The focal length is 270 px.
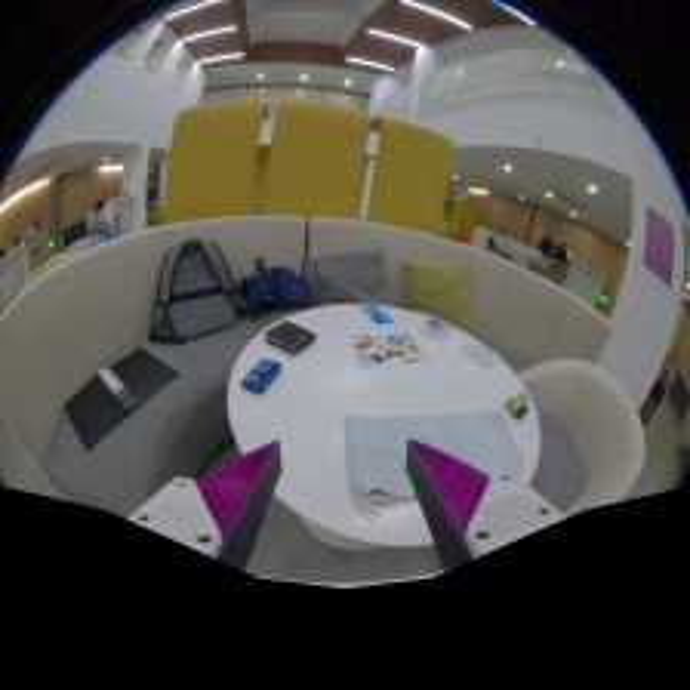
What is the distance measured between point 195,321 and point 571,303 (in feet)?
6.272

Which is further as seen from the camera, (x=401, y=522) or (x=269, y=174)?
(x=269, y=174)

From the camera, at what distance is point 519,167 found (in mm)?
3755

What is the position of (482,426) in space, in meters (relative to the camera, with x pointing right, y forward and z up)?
(0.305, 0.527, -0.184)

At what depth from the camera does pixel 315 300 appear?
1.462 metres

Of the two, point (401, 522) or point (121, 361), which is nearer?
point (401, 522)

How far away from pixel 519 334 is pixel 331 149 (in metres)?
1.534

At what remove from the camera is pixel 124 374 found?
77.7cm

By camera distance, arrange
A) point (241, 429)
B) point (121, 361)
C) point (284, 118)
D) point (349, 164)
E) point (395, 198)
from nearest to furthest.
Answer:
point (241, 429) < point (121, 361) < point (284, 118) < point (349, 164) < point (395, 198)

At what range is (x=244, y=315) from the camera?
49.74 inches

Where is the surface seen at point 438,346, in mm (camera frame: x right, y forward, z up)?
(295, 816, -8)

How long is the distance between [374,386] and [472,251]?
1230 mm

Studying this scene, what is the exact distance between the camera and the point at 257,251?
1326mm

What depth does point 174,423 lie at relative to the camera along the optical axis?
71.3 centimetres

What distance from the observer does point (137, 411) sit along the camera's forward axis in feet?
2.186

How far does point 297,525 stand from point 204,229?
1404 mm

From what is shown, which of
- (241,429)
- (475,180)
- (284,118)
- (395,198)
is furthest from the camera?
(475,180)

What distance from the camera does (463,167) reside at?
17.904ft

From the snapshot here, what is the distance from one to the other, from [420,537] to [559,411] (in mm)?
942

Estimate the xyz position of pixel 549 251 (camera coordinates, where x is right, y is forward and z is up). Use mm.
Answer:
(6188, 5987, 2816)

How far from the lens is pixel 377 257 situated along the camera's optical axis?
57.74 inches

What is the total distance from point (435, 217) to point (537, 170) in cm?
445.6

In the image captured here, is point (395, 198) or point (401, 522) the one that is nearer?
point (401, 522)
